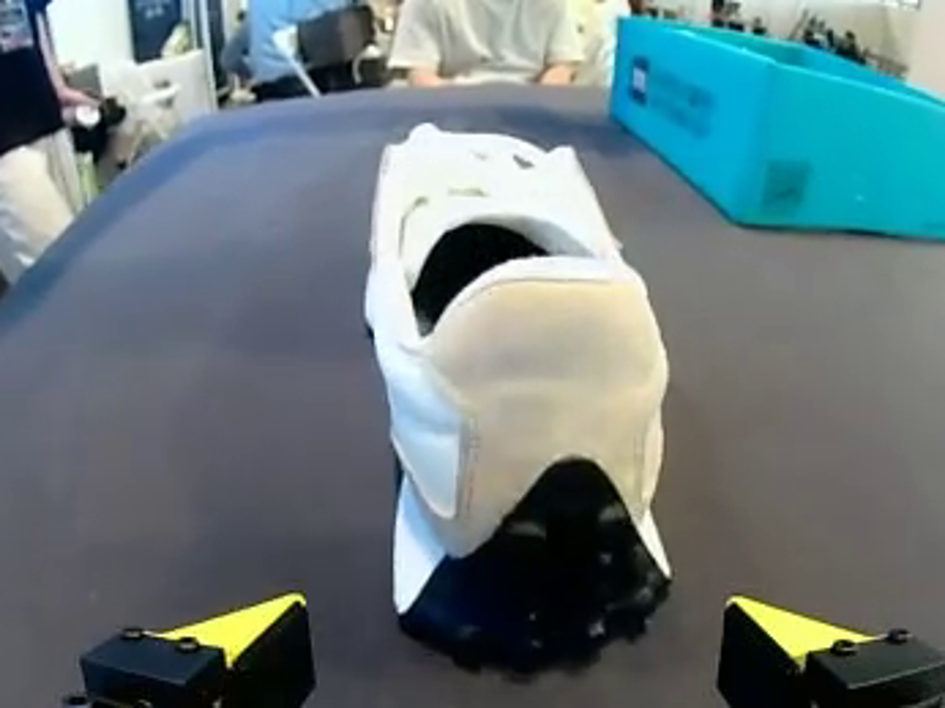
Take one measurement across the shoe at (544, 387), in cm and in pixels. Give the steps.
Real span ~ 7.1 cm
Edges: (388, 403), (665, 375)
Apparent span = sqrt((665 - 388)**2 + (403 - 375)**2) = 278 px
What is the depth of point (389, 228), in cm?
18.4
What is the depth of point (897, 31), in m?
4.174
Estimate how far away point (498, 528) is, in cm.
13.6
